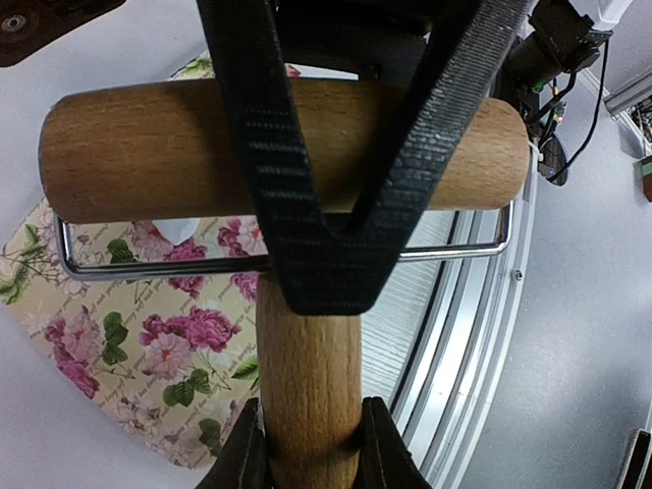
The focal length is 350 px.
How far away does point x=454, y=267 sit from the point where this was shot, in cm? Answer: 27.9 cm, roughly.
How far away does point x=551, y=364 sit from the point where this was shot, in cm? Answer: 28.7 cm, roughly.
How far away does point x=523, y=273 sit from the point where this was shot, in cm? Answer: 29.3 cm, roughly.
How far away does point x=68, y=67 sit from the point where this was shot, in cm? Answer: 23.8 cm, roughly.
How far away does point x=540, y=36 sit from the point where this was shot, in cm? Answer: 29.7 cm, roughly.
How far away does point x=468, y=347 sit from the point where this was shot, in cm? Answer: 26.1 cm, roughly.
